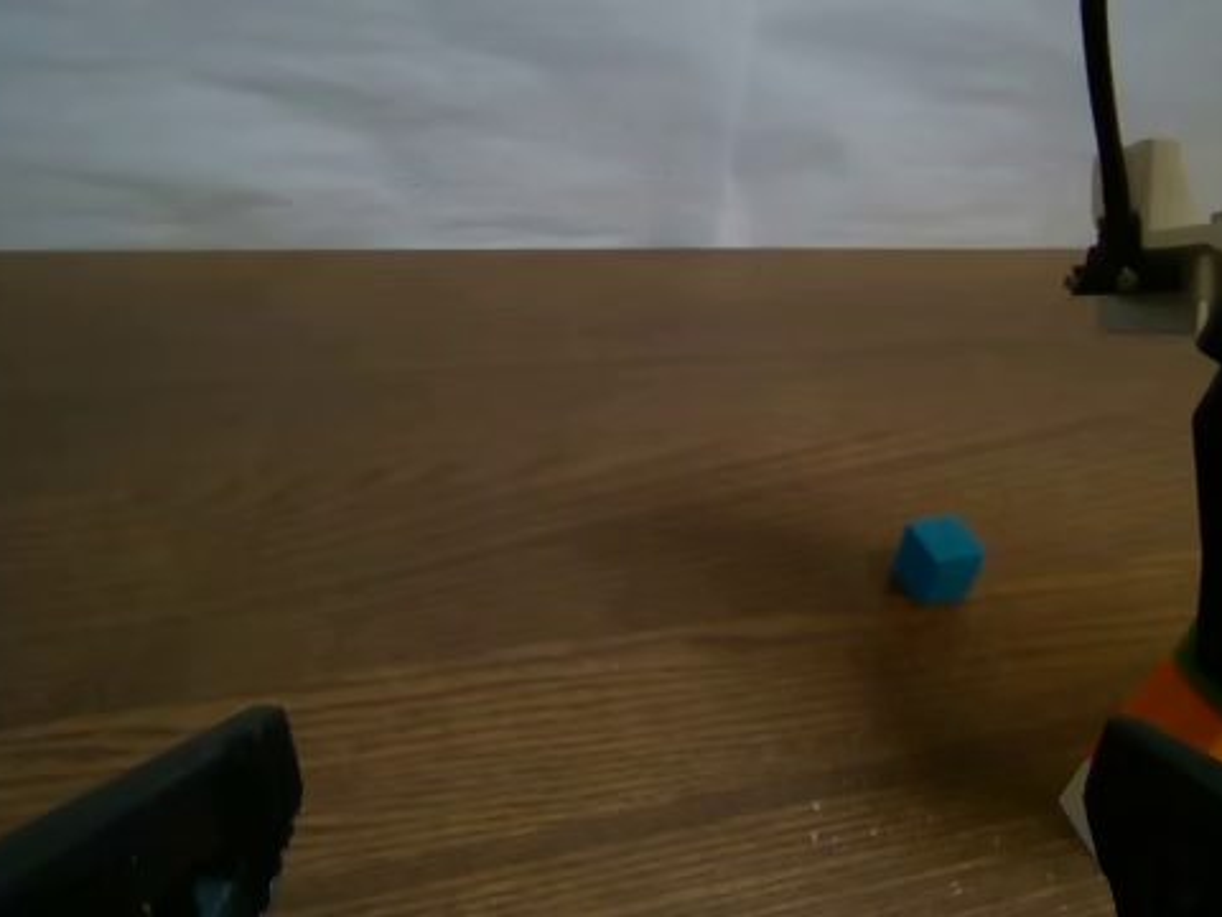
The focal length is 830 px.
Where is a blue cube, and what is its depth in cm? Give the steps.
Pixel: (935, 559)
Edge pixels: (894, 561), (983, 561)
Apparent size = 983 − 894 = 89 px
True size ≈ 3.8 cm
Depth = focal length × true size ÷ apparent size = 830 × 3.8 ÷ 89 = 35.4 cm
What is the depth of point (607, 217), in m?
0.626
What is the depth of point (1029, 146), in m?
0.692
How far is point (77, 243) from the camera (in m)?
0.533
